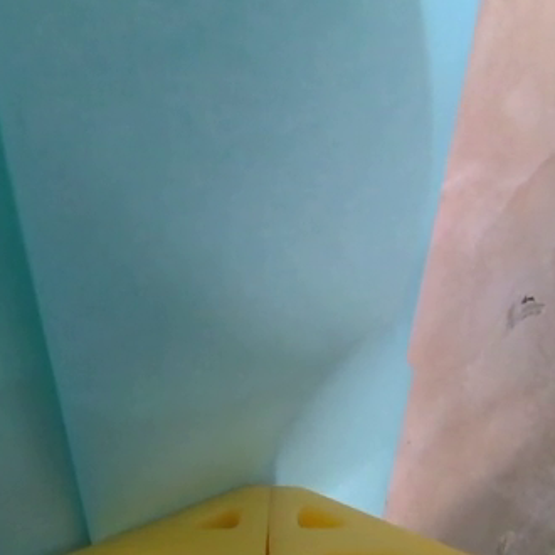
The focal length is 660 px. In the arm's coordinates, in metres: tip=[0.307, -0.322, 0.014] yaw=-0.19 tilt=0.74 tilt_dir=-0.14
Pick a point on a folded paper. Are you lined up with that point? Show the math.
Folded paper: pixel (189, 204)
Going straight down, the gripper lands at: (262, 512)
Offset right in the image ≈ -0.012 m
Offset up in the image ≈ 0.050 m
Image right, in the arm's axes = (cos(yaw), sin(yaw)) = (cos(-0.19), sin(-0.19)) = (0.982, -0.189)
Image up, in the arm's axes = (-sin(yaw), cos(yaw)) = (0.189, 0.982)
Move = offset right · image right + offset up · image up = -0.012 · (0.982, -0.189) + 0.050 · (0.189, 0.982) = (-0.002, 0.051) m
New position = tip + move = (0.307, -0.322) + (-0.002, 0.051) = (0.305, -0.271) m
Distance to move = √((-0.002)² + 0.051²) = 0.051 m
Lined up (within 0.02 m)? 0.051 ≥ 0.02, so no
